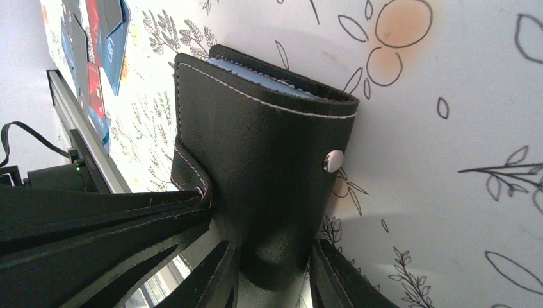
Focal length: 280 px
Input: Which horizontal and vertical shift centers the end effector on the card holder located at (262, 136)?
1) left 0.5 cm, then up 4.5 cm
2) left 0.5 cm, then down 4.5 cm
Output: 1)
